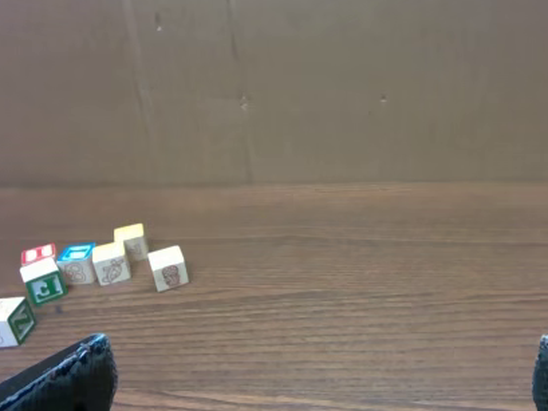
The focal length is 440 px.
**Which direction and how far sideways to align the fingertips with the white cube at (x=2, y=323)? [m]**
0.265m to the left

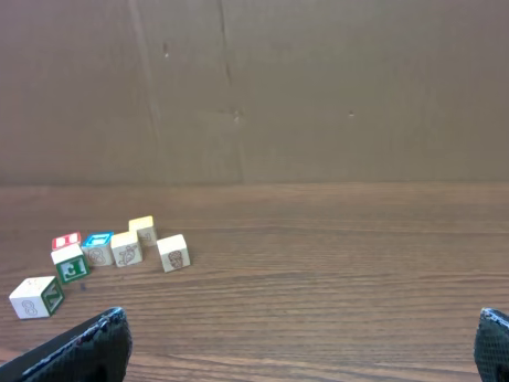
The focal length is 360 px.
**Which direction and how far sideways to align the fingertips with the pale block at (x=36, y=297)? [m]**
0.264m to the left

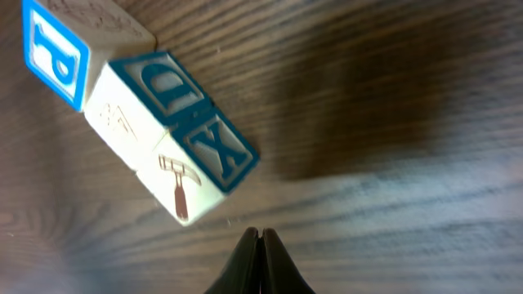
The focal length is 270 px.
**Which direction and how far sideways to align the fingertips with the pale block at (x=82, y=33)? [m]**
0.059m to the left

